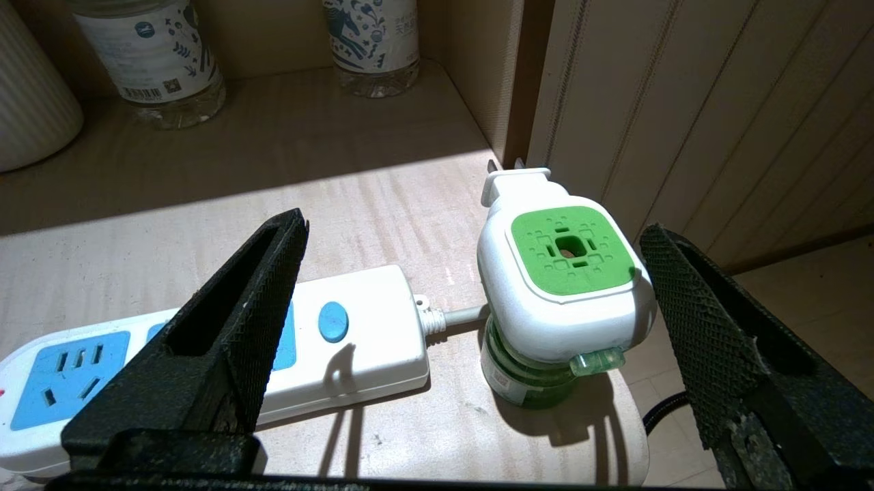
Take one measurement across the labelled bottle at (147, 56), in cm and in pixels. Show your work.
Real size ~ 6.6 cm
Endpoints: (108, 72), (199, 35)
Apparent size = sqrt((199 - 108)**2 + (72 - 35)**2) = 98 px
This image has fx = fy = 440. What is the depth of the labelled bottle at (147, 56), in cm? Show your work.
Distance from the camera = focal length * real size / apparent size = 440 * 6.6 / 98 = 29.6 cm
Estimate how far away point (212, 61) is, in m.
0.330
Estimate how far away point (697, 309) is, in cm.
9.5
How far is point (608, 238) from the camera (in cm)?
15.1
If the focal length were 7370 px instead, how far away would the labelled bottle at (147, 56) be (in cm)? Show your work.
Distance from the camera = focal length * real size / apparent size = 7370 * 6.6 / 98 = 496.3 cm
